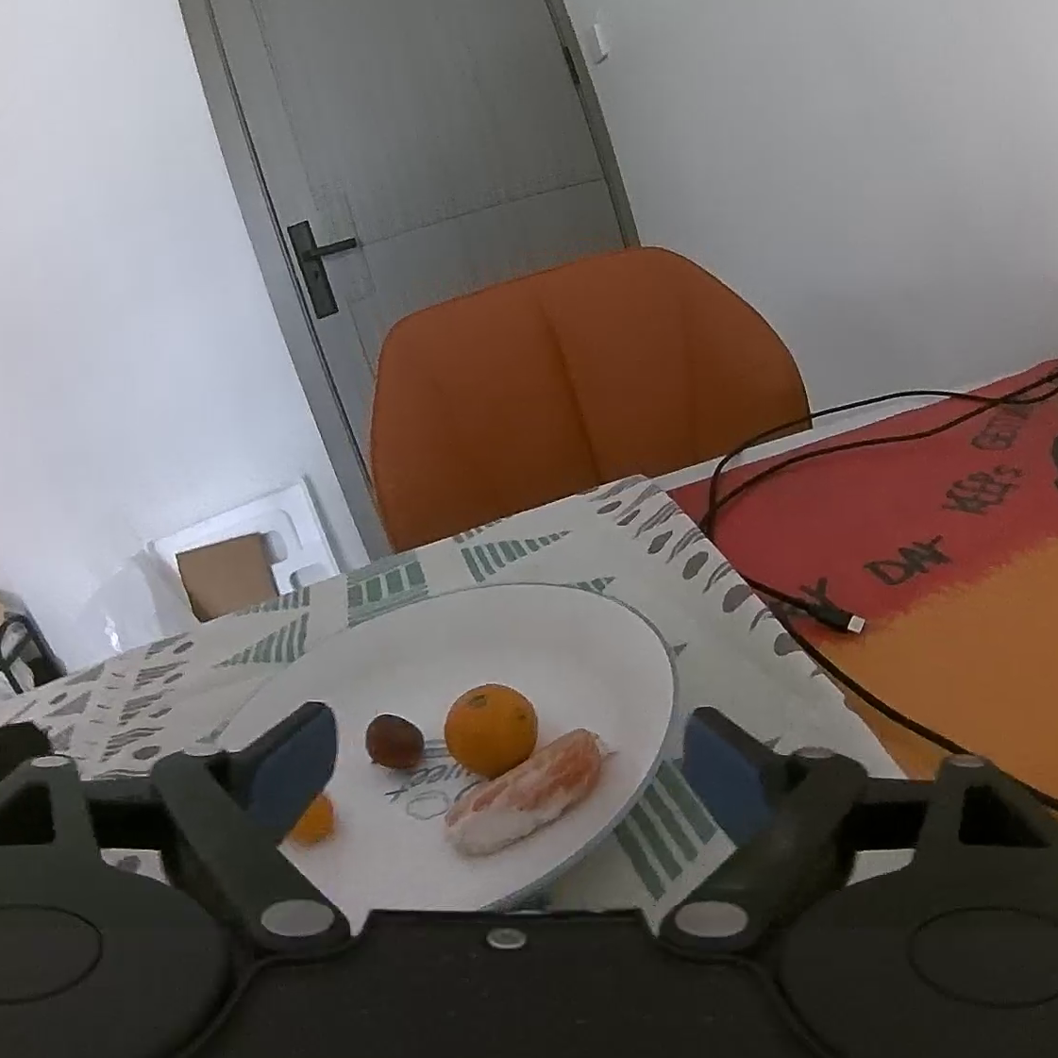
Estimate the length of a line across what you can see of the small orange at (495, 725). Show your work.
Physical size ~ 3.8 cm
Endpoints: (459, 762), (524, 696)
Apparent size = sqrt((524 - 459)**2 + (762 - 696)**2) = 93 px
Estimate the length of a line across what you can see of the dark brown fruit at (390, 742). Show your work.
Physical size ~ 2.5 cm
Endpoints: (366, 742), (424, 742)
Apparent size = 424 - 366 = 58 px
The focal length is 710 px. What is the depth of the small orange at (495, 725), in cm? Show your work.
Distance from the camera = focal length * physical size / apparent size = 710 * 3.8 / 93 = 29.0 cm
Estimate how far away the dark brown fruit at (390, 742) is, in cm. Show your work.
Distance from the camera = focal length * physical size / apparent size = 710 * 2.5 / 58 = 30.6 cm
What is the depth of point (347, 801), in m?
0.297
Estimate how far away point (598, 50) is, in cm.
135.0
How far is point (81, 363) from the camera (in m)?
1.518
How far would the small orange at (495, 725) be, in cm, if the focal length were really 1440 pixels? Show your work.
Distance from the camera = focal length * physical size / apparent size = 1440 * 3.8 / 93 = 58.8 cm
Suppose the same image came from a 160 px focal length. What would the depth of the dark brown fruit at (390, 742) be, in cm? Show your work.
Distance from the camera = focal length * physical size / apparent size = 160 * 2.5 / 58 = 6.9 cm
